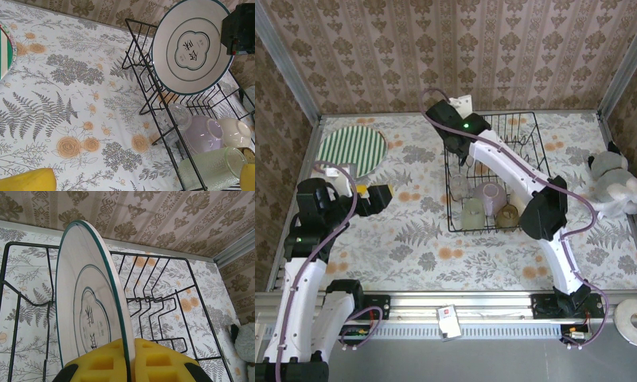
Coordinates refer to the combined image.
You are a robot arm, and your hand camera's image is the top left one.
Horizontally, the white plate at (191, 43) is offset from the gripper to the right.
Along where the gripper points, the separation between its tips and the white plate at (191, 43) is 351 millimetres.
